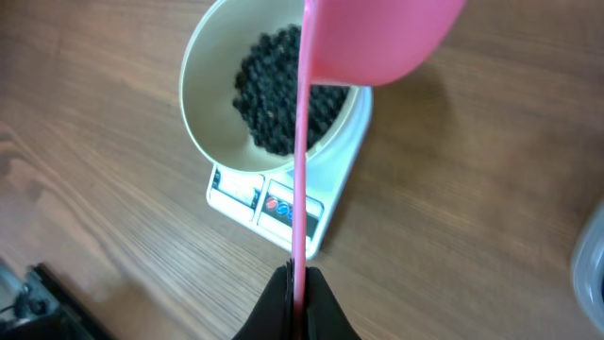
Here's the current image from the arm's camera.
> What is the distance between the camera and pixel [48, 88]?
0.560m
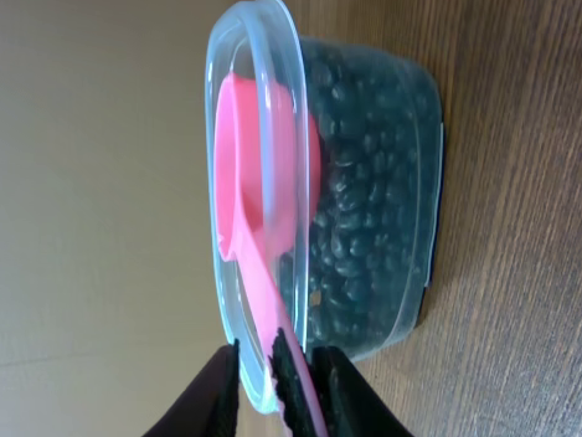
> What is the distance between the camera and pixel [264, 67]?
0.114m
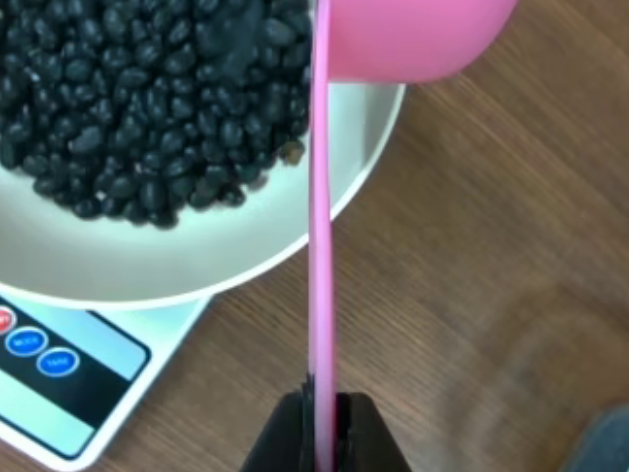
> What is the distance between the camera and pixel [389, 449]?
0.076m
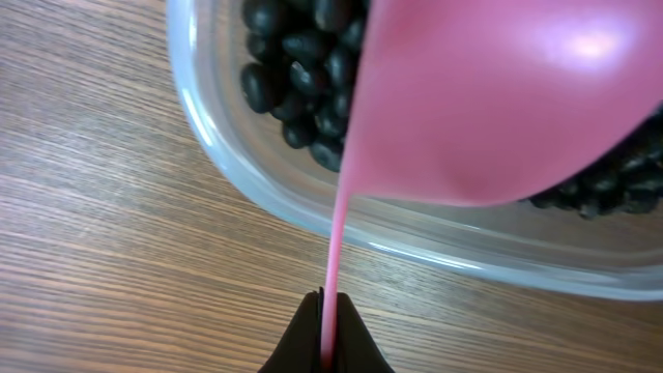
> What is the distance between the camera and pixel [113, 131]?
0.146m
